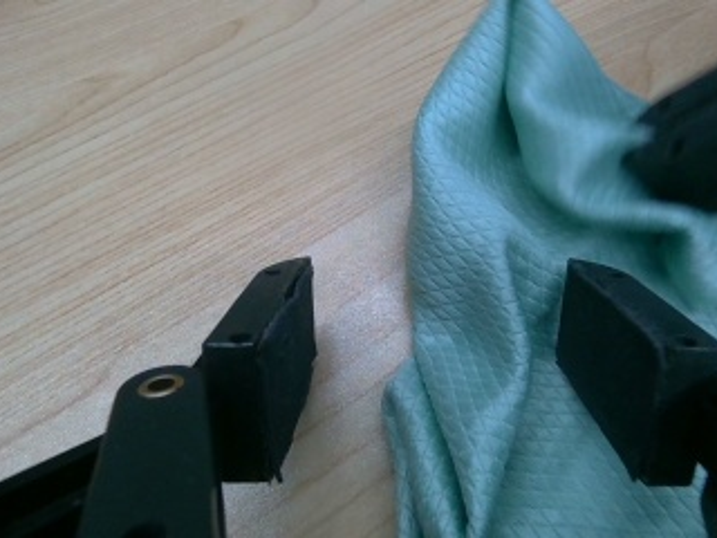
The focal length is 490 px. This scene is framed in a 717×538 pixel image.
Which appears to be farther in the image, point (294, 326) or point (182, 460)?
point (294, 326)

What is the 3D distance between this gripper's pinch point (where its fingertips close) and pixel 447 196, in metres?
0.031

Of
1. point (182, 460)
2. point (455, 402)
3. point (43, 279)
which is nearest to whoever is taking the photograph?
point (182, 460)

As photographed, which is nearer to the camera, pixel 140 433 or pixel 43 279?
pixel 140 433

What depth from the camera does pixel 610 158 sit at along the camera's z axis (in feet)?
0.324

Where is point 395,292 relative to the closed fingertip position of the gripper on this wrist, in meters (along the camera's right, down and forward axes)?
(-0.008, -0.002, 0.003)

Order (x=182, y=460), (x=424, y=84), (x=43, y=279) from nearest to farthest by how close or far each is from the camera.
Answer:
(x=182, y=460), (x=43, y=279), (x=424, y=84)

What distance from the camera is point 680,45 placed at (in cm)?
16.0

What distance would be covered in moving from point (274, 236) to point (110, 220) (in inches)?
1.70

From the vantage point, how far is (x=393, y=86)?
0.503 feet

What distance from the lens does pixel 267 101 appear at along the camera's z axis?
0.151 metres

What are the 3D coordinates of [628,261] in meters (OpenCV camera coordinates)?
(0.058, -0.002, 0.101)

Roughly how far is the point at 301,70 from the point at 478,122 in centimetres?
8.1

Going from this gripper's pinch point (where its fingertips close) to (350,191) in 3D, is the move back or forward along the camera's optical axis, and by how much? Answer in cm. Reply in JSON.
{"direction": "forward", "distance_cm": 1.9}

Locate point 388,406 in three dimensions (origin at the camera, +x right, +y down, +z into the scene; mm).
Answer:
(6, 29, 101)

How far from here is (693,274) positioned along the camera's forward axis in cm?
9.5

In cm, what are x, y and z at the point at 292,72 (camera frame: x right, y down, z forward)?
(-2.1, -6.3, 15.8)

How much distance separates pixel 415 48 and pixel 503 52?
7.2cm

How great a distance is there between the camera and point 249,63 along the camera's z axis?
161mm

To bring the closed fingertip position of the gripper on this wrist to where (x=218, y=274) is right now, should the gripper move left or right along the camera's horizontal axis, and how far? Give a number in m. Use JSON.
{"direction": "left", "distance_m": 0.051}

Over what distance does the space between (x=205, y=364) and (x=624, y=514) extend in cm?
7.1

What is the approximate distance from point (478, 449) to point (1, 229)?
0.422ft

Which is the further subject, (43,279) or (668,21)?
(668,21)

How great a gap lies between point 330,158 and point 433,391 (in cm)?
7.8

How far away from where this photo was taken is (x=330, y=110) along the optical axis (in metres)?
0.149

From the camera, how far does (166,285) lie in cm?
11.9

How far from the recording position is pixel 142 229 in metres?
0.128
